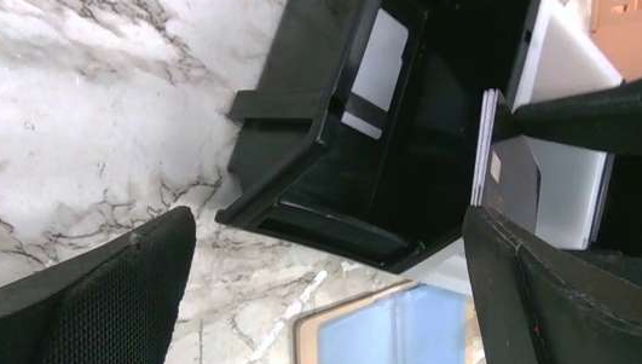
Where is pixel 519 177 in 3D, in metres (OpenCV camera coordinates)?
(0.079, -0.002, 0.204)

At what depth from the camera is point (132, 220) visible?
0.239 meters

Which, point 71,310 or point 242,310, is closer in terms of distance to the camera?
point 71,310

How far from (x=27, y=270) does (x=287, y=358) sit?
143 millimetres

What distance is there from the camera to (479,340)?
41.3 cm

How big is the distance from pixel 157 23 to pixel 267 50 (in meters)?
0.058

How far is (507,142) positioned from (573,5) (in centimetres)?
34.7

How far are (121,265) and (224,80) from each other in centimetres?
16.7

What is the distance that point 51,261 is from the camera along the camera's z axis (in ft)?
0.724

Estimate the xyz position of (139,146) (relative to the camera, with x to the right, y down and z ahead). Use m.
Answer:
(-0.080, -0.016, 0.237)

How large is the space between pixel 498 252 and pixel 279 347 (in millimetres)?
205

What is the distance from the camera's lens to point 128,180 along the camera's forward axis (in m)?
0.235

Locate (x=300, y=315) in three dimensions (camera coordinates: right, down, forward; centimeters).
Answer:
(-1.1, 7.5, 30.2)

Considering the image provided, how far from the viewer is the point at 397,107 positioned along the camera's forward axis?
1.066 feet

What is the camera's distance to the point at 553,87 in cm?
30.4

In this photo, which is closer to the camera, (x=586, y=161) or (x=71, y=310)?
(x=71, y=310)

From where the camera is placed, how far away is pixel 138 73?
0.762ft

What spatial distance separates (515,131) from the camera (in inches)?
7.91

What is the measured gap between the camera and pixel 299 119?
21.3 centimetres

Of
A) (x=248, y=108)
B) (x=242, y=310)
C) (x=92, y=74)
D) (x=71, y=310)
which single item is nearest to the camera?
(x=71, y=310)

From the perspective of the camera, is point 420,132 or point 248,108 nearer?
point 248,108

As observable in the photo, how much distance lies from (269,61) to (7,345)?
8.56 inches

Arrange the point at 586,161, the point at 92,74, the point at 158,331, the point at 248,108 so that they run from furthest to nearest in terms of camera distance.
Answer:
the point at 586,161 > the point at 248,108 > the point at 92,74 > the point at 158,331
